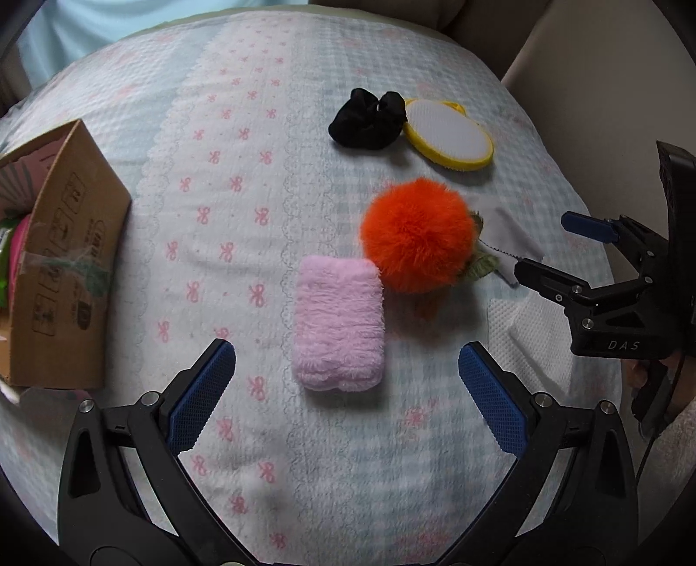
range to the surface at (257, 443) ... 5.4 in
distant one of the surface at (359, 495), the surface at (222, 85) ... the surface at (222, 85)
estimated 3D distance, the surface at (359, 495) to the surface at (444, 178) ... 10.7 in
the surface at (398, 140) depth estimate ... 9.5 in
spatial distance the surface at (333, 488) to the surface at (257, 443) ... 2.3 in
